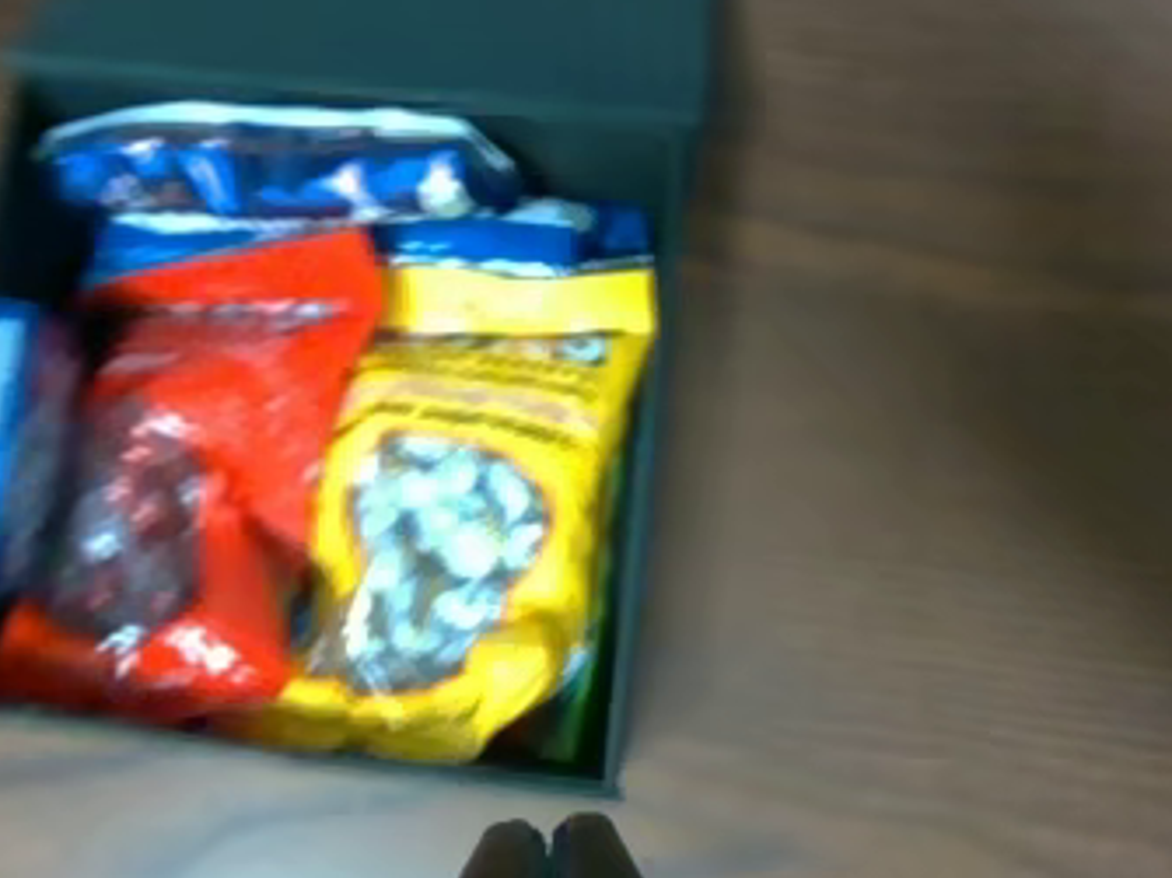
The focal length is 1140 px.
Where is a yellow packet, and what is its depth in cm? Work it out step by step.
Position in the image: (484, 411)
Edges: (325, 456), (594, 556)
Size in the image = sqrt((594 - 325)^2 + (556 - 456)^2) = 287 px
Real size ≈ 8.2 cm
Depth = focal length * real size / size in the image = 1140 * 8.2 / 287 = 32.6 cm
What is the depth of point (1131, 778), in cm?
34.8
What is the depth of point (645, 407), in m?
0.306
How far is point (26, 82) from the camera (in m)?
0.328
